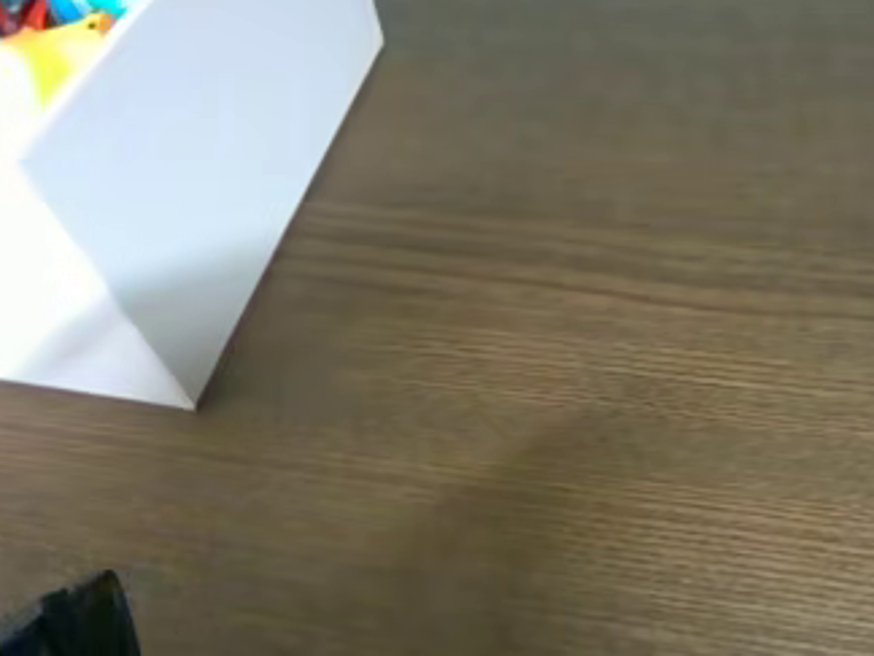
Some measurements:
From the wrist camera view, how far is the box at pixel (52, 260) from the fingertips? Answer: 0.183 m
